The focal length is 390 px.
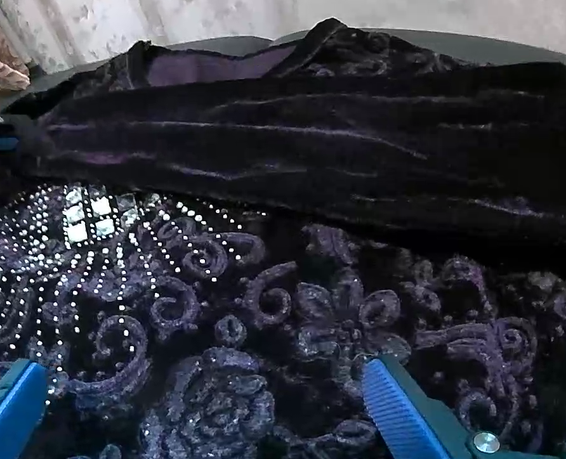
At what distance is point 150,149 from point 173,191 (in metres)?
0.036

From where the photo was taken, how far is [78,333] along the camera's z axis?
0.137m

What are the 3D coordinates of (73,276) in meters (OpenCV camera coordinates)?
(-0.094, 0.021, 0.157)

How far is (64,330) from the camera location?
0.138 metres

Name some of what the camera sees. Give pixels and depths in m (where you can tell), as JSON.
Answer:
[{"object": "plain velvet sleeve", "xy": [330, 144]}, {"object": "dark purple velvet garment", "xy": [330, 308], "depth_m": 0.134}]

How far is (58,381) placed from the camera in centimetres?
12.2

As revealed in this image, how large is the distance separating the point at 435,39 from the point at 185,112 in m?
0.261

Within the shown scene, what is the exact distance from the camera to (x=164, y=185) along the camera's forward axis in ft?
0.618

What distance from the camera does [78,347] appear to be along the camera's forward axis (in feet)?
0.435

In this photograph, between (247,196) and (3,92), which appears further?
(3,92)

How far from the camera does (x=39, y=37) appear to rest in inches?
18.15

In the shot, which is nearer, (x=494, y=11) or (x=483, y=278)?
(x=483, y=278)

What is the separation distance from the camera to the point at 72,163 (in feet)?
0.700

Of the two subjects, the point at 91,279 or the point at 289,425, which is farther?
the point at 91,279

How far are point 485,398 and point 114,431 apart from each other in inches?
4.77

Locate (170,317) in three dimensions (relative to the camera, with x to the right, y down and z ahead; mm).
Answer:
(-41, 33, 139)

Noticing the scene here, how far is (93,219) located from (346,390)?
147 millimetres

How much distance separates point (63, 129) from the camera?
230 millimetres
